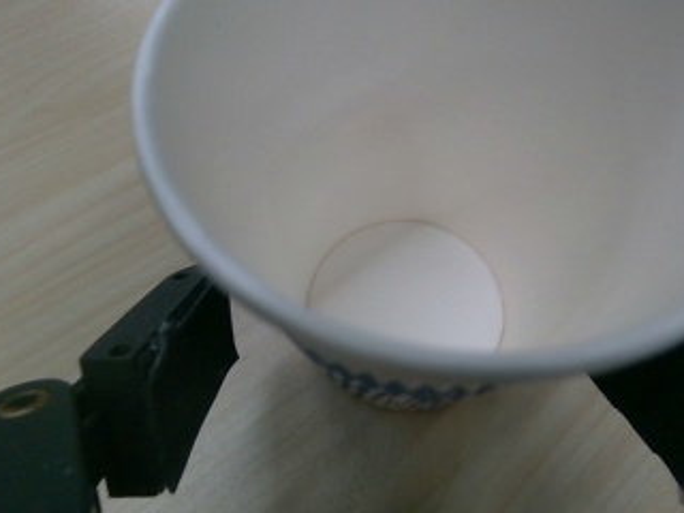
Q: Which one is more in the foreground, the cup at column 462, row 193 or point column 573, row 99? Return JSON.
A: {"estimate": "point column 573, row 99"}
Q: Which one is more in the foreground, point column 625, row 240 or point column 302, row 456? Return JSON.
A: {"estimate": "point column 625, row 240"}
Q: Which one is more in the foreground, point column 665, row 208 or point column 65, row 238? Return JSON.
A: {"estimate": "point column 665, row 208"}
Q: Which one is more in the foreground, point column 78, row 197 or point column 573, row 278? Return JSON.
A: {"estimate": "point column 573, row 278"}
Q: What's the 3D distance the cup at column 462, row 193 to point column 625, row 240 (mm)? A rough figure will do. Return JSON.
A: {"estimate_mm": 46}
